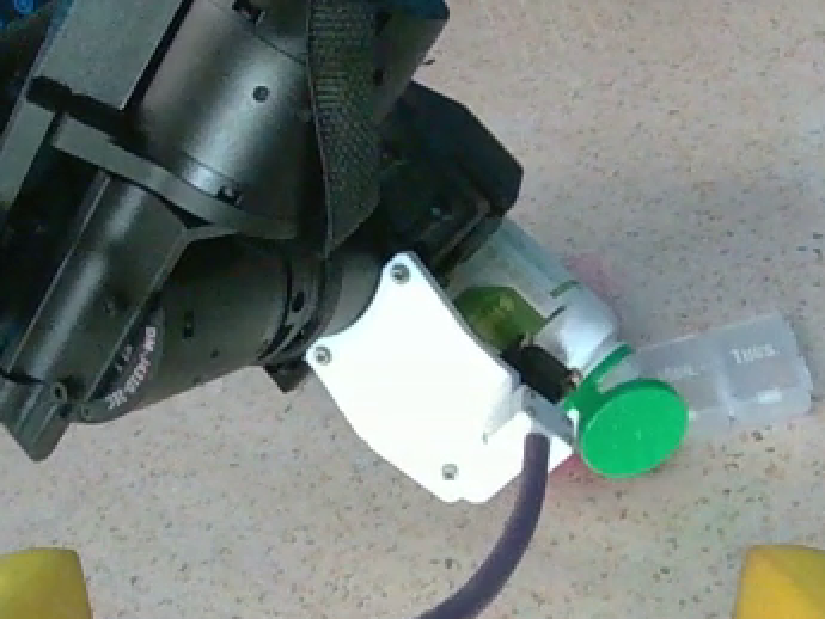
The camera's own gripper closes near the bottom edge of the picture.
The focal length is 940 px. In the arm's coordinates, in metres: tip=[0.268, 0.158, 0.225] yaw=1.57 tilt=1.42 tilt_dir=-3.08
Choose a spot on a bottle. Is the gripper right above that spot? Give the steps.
Bottle: pixel (546, 311)
Where the gripper would land: below the picture
Gap right in the picture ≈ -0.003 m
Gap up in the picture ≈ 0.183 m
Picture right, in the arm's axes = (cos(yaw), sin(yaw)) = (cos(1.57), sin(1.57)) = (0.001, 1.000)
Picture up, in the arm's axes = (-sin(yaw), cos(yaw)) = (-1.000, 0.001)
Move = gap right × picture right + gap up × picture up = -0.003 × (0.001, 1.000) + 0.183 × (-1.000, 0.001) = (-0.183, -0.003) m
Goal = tip + move = (0.268, 0.158) + (-0.183, -0.003) = (0.085, 0.155) m
Length of the move = √((-0.183)² + (-0.003)²) = 0.183 m
Lined up (within 0.02 m)? 0.183 ≥ 0.02, so no
